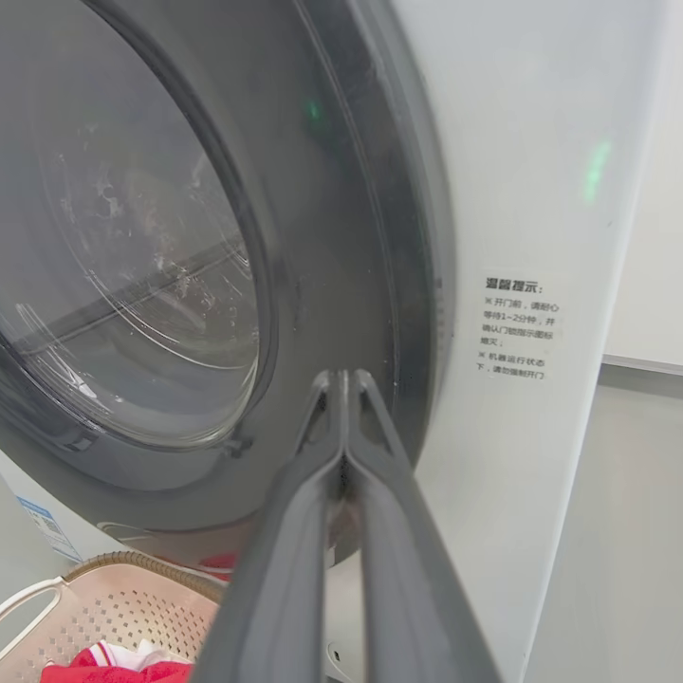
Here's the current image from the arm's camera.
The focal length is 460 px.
### How wide is the white sticker seen at (521, 304), for grasping purposes? Round it. Reply in plain English.
The true width of the white sticker seen at (521, 304) is 3 cm.

### Not the pixel distance, the real one: how far is the basket seen at (129, 599) from the white sticker seen at (521, 304)? Round it. Reply in plain English.
The distance of the basket seen at (129, 599) from the white sticker seen at (521, 304) is about 49 cm.

### Which is at less depth: the basket seen at (129, 599) or the white sticker seen at (521, 304)? Reply in plain English.
Between the basket seen at (129, 599) and the white sticker seen at (521, 304), the one closer to the camera is the white sticker.

